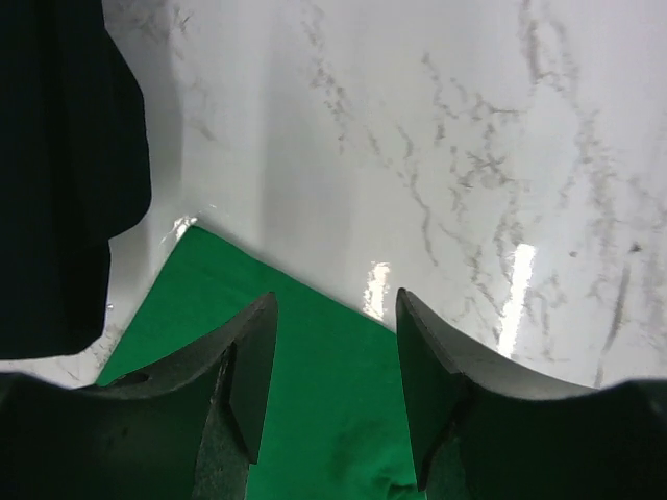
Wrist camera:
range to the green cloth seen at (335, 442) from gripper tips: 11 cm
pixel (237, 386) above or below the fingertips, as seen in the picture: below
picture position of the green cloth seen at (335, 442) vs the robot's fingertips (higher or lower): lower
